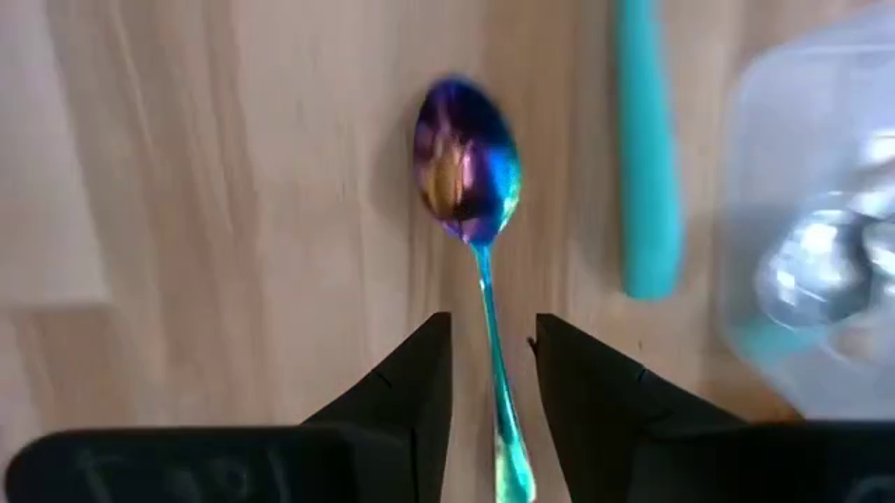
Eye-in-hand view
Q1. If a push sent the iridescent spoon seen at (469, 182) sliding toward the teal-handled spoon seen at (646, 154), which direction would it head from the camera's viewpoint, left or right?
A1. Right

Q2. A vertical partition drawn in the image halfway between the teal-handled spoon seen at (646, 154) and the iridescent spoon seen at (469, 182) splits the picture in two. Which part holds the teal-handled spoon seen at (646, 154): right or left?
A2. Right

